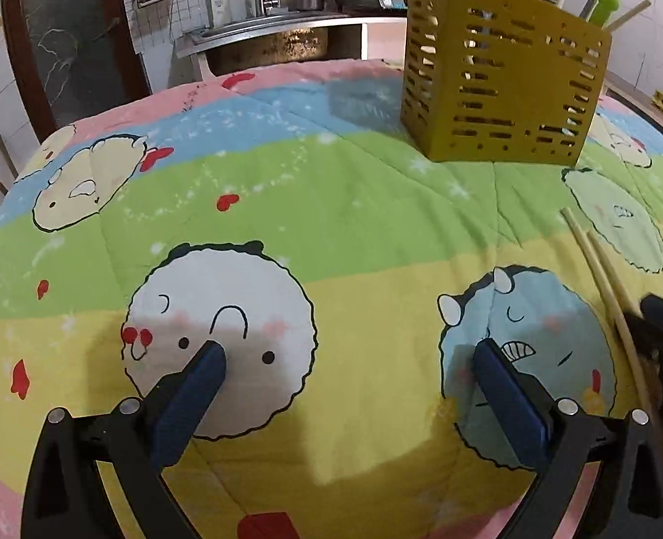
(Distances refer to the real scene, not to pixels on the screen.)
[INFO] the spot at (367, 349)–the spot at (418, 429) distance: 4 cm.
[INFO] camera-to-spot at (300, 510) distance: 8 cm.
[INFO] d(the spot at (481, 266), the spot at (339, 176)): 10 cm.
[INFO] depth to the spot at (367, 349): 11 cm.
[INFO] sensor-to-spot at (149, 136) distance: 23 cm.
